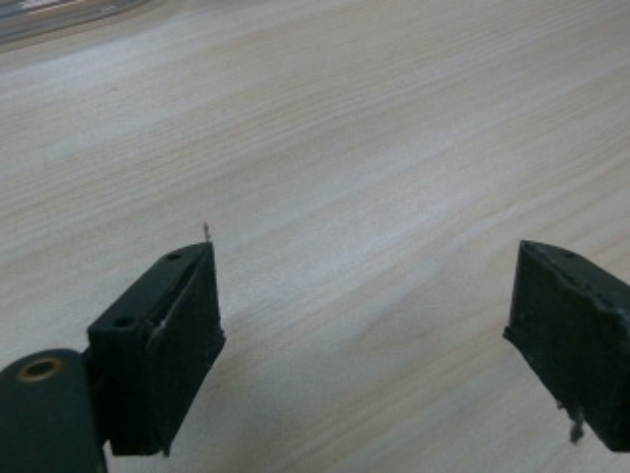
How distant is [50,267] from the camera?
0.123 meters

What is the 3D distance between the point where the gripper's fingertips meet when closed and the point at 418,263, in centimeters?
2.5

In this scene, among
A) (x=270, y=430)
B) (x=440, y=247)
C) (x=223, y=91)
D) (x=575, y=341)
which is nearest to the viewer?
(x=575, y=341)

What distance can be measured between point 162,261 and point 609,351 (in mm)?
80

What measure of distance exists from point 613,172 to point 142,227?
163 millimetres

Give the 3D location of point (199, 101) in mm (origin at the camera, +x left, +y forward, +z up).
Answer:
(40, 152, 47)

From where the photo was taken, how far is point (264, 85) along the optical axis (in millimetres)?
157

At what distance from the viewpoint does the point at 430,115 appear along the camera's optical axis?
6.16 inches

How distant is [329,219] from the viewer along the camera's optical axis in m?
0.135

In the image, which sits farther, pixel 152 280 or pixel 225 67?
pixel 225 67

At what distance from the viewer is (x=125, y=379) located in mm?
64

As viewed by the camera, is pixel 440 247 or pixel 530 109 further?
pixel 530 109

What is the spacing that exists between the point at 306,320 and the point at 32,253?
0.263ft

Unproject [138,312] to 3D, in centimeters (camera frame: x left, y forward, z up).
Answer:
(2.7, 6.7, -1.2)

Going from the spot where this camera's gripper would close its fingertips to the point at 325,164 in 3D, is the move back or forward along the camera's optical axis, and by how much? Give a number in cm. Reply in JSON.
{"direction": "forward", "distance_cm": 3.1}

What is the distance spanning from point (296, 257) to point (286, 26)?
0.099 metres

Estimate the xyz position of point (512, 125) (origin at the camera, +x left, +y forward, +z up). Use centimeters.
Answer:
(-7.4, 15.7, 4.2)

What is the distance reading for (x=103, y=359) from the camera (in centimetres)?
6.4

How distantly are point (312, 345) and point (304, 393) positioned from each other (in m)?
0.013

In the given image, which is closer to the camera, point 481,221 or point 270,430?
point 270,430

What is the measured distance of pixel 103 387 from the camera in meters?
0.064

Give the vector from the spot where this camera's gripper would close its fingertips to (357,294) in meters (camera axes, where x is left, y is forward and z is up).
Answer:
(0.002, 0.012, -0.009)

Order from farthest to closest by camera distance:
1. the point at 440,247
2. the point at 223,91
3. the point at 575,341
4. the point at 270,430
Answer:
the point at 223,91 > the point at 440,247 > the point at 270,430 > the point at 575,341

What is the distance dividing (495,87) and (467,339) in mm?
102

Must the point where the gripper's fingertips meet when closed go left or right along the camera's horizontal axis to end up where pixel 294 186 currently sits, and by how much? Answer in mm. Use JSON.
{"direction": "left", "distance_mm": 21}

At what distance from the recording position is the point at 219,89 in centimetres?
15.5

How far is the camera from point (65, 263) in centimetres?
12.4
